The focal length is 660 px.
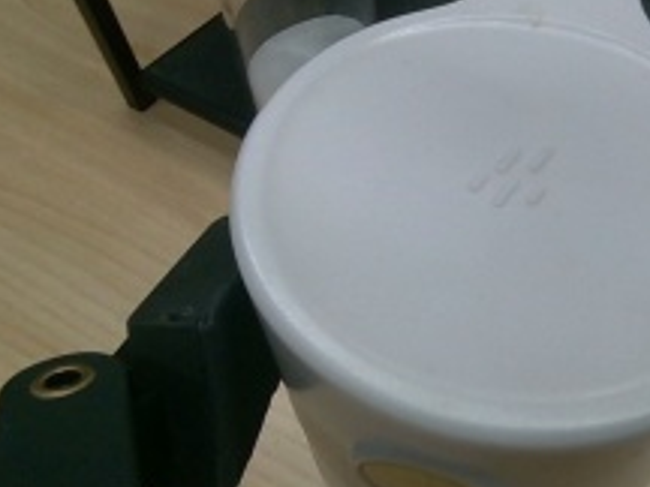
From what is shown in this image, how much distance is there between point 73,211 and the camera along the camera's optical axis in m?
0.297

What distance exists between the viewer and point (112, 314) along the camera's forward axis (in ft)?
0.864

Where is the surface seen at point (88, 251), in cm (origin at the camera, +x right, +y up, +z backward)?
(-9.3, -0.2, -28.4)

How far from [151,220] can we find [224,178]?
35 mm

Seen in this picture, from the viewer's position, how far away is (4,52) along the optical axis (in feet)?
1.222

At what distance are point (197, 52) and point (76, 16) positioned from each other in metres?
0.099

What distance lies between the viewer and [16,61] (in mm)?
366

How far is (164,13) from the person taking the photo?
1.244 feet

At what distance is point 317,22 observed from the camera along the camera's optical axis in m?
0.241

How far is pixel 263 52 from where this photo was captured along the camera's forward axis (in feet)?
0.832

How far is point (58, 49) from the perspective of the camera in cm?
36.8

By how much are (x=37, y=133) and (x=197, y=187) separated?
0.091 metres

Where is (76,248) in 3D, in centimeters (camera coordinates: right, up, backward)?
(-9.9, -0.1, -28.5)

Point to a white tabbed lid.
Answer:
(519,205)
